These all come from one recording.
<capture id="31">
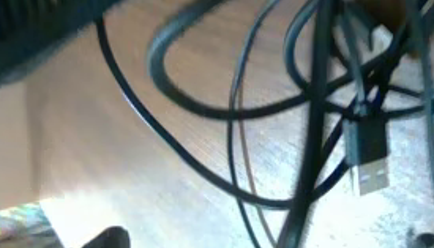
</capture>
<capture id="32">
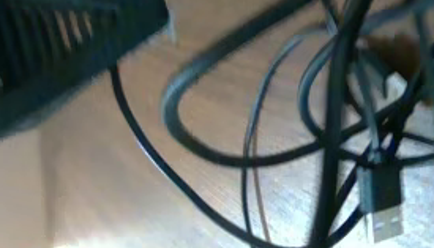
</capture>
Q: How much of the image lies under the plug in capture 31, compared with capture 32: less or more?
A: more
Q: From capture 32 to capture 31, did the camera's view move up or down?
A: down
